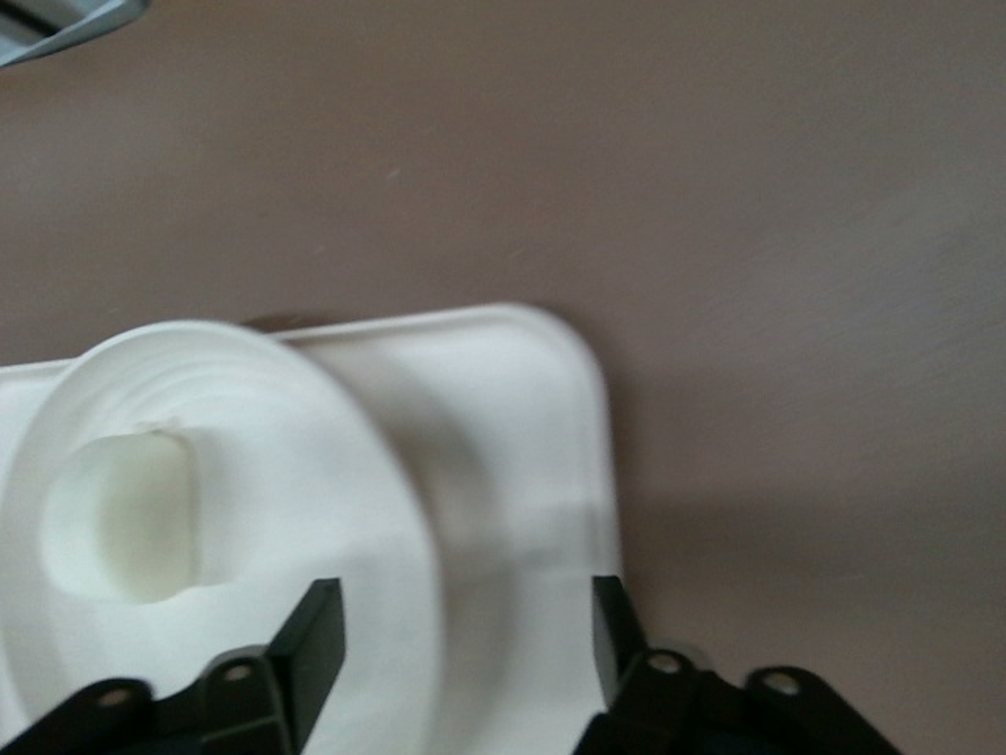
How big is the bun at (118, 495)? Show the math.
Physical span ≈ 5.7 cm
Endpoints: (118, 436), (118, 603)
Apparent span = 603 - 436 = 167 px
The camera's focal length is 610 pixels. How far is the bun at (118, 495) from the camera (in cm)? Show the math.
Distance from the camera = focal length * physical span / apparent span = 610 * 5.7 / 167 = 20.8 cm
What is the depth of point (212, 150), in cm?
24.7
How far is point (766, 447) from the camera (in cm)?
18.8
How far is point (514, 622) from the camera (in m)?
0.206
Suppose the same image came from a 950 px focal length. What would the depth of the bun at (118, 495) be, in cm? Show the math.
Distance from the camera = focal length * physical span / apparent span = 950 * 5.7 / 167 = 32.4 cm
